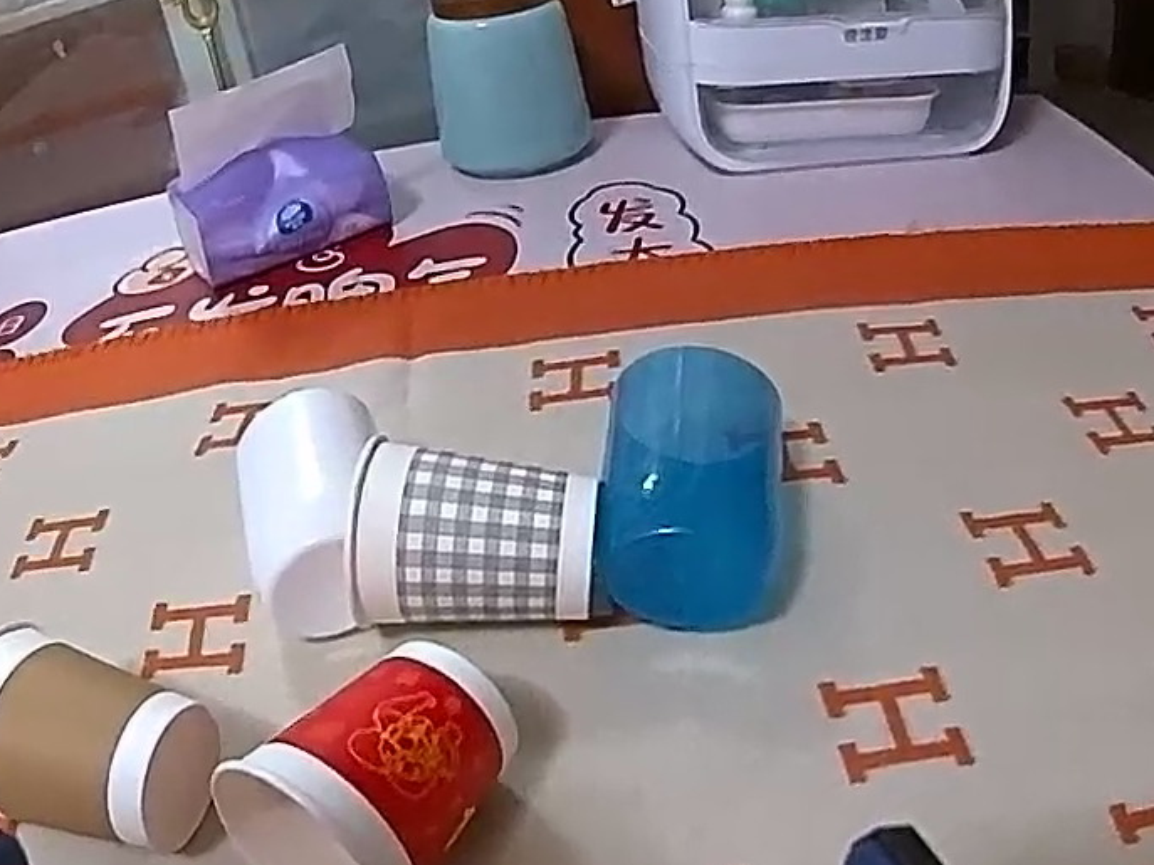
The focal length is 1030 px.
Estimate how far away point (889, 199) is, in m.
0.60
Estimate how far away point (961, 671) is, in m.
0.33
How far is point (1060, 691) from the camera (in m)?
0.32
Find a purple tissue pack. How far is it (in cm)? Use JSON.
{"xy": [281, 202], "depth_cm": 64.7}
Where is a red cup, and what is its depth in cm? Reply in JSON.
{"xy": [372, 788], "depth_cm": 27.9}
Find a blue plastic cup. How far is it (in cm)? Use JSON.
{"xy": [691, 487], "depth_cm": 35.0}
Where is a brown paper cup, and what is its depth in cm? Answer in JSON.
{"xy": [81, 743], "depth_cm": 31.6}
